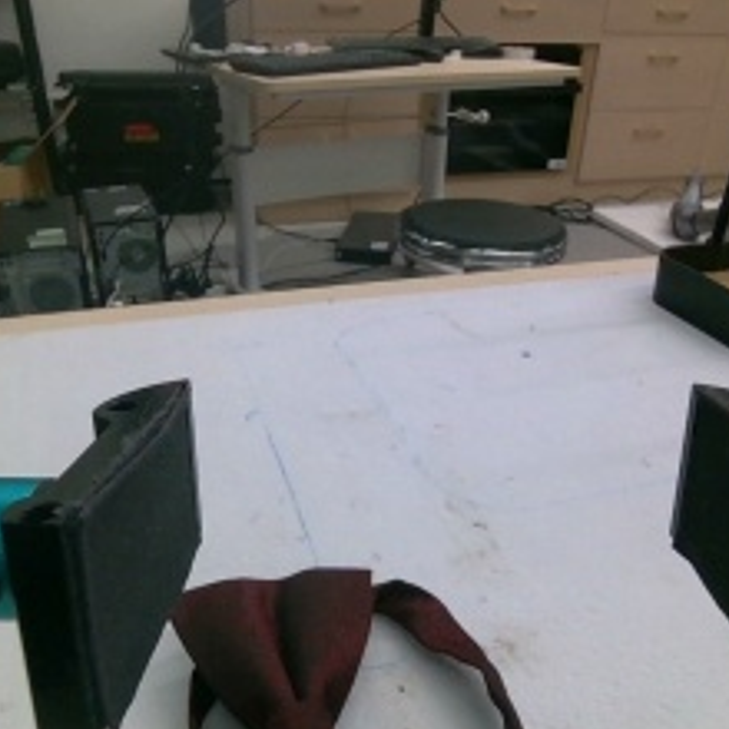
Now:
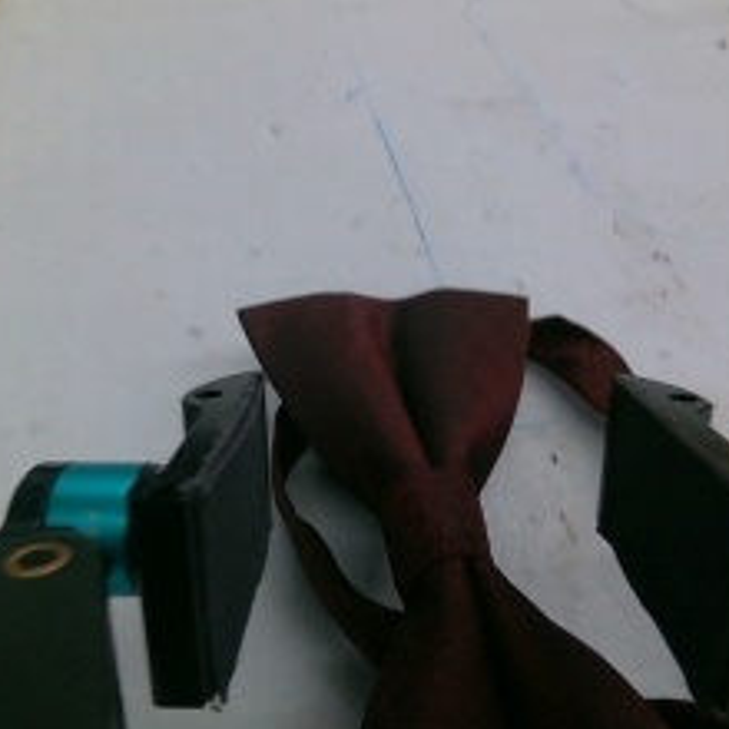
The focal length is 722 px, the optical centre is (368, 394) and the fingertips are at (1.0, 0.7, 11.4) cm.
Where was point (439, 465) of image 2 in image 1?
[302, 699]
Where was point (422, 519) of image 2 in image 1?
out of view
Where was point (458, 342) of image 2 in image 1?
[320, 609]
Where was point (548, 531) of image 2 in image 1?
out of view
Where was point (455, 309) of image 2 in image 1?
[319, 584]
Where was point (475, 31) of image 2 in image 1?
[343, 358]
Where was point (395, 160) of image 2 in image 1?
[283, 466]
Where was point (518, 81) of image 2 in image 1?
[376, 395]
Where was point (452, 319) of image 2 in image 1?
[316, 592]
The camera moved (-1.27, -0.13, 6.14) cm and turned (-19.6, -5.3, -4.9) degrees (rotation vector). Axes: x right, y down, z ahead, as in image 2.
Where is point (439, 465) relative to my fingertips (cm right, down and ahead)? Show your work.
Match in image 1: (302, 699)
Lens distortion: small
Corrected for the turn = (302, 699) rotated by (19.6, 5.3, 4.9) degrees = (358, 432)
Shift in x = 358 - 439 = -81 px
Pixels from centre = 358 - 368 = -10 px
Depth = (focal length * move right - pixels from centre * move ahead) / shift = (722 * (-1.27) - (-10) * 6.14) / (-81) = (-916.94 - (-61.4)) / (-81) = -855.54 / (-81) = 10.6 cm
Right of the camera = (x - centre x) * depth / focal length = (439 - 368) * 10.6 / 722 = 1.0 cm
Down from the camera = (y - centre y) * depth / focal length = (465 - 394) * 10.6 / 722 = 1.0 cm
Offset = (right, down, depth) - fingertips = (1.0, 1.0, 10.6) - (1.0, 0.7, 11.4) = (0.0, 0.3, -0.8) cm
Would closing now pinch that exact spot? yes
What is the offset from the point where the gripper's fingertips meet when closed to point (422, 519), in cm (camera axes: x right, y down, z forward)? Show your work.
Match in image 1: out of view, so can't triangulate
Estimated depth ≈ 9.5 cm
Right of the camera = (x - centre x) * depth / focal length = (422 - 368) * 9.5 / 722 = 0.7 cm
Down from the camera = (y - centre y) * depth / focal length = (519 - 394) * 9.5 / 722 = 1.6 cm
Offset = (right, down, depth) - fingertips = (0.7, 1.6, 9.5) - (1.0, 0.7, 11.4) = (-0.3, 0.9, -1.9) cm
Would closing now pinch that exact spot? yes
